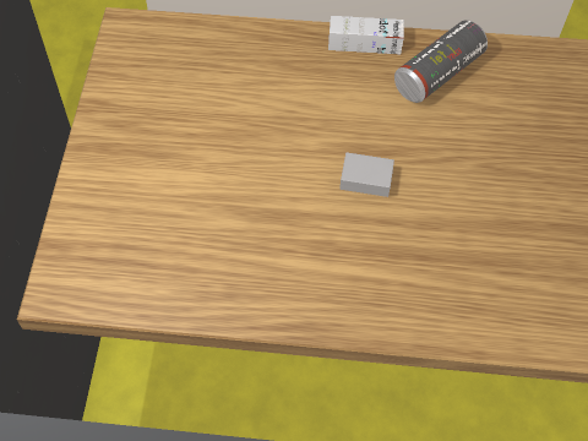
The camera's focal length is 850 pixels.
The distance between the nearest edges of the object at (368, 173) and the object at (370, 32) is 8 inches.
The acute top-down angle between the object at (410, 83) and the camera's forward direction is 45°.
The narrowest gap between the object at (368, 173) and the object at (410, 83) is 4 inches.
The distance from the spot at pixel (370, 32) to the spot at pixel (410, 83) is 4 inches.
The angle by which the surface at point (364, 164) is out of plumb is 90°.
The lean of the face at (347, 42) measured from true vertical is 0°.
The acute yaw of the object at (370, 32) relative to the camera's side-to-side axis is 4°.
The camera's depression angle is 58°.
